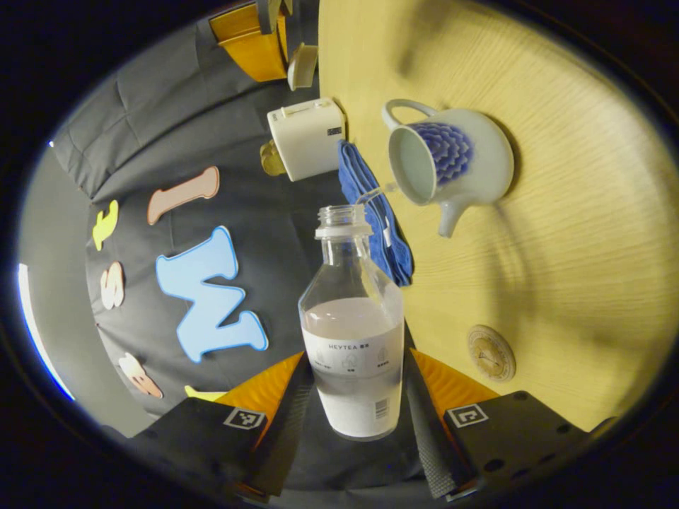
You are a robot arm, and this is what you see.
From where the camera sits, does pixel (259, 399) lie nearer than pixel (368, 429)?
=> Yes.
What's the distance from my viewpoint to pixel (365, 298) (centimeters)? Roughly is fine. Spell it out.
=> Eleven centimetres.
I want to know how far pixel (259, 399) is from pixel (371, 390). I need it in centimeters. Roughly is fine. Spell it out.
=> Six centimetres.
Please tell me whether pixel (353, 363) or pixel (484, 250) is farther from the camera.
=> Pixel (484, 250).
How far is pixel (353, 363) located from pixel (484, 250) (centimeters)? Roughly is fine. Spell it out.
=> Seventeen centimetres.
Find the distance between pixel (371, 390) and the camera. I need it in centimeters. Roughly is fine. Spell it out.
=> Ten centimetres.
